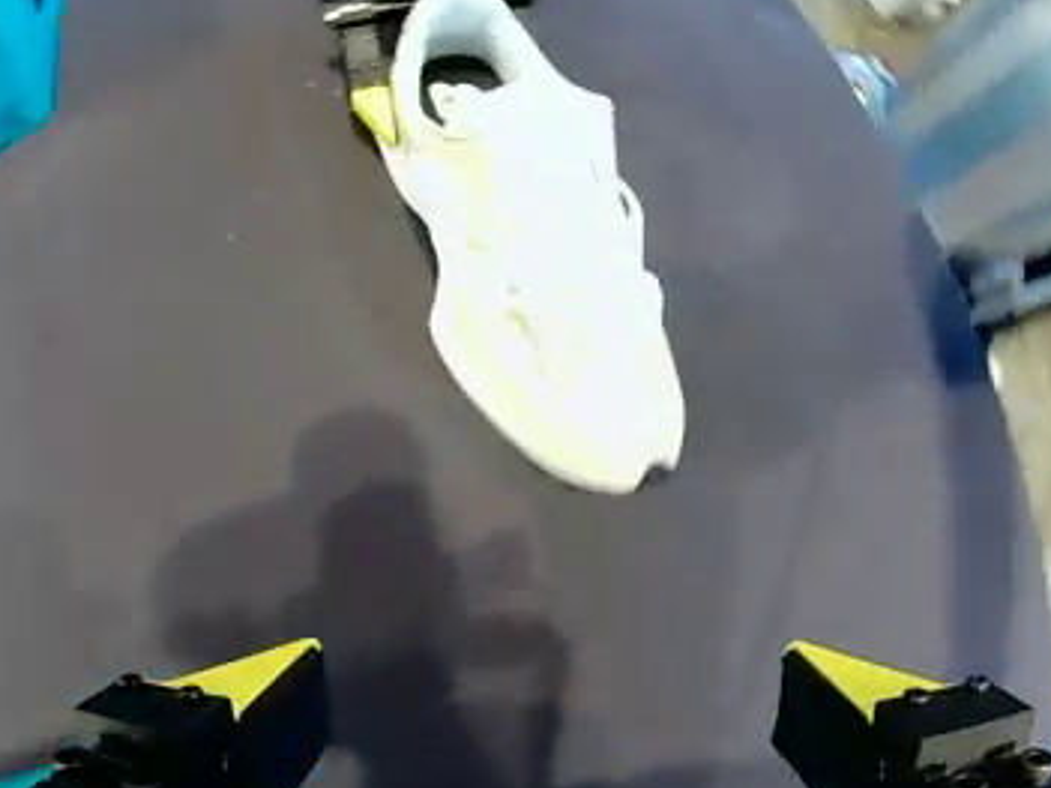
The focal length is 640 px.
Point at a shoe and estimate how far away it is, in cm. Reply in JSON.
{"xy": [498, 151], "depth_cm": 26.5}
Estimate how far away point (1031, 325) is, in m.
1.587
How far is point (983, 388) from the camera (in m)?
0.467
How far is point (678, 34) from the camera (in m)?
0.445
